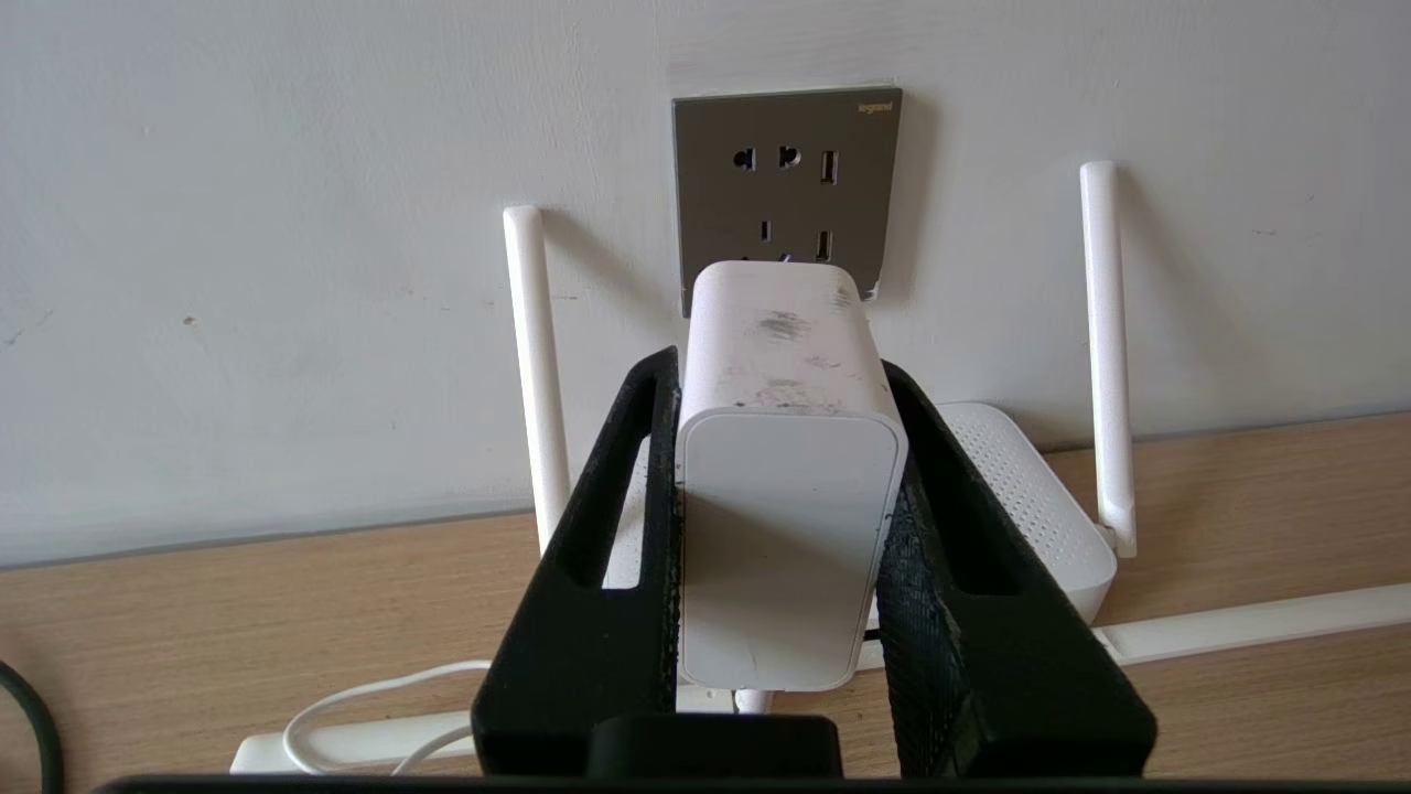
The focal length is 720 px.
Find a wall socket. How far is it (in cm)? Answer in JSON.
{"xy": [789, 189], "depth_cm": 28.4}
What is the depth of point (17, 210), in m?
0.255
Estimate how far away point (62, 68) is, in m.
0.236
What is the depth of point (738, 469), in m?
0.093
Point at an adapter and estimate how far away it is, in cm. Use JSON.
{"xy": [789, 485], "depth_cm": 9.5}
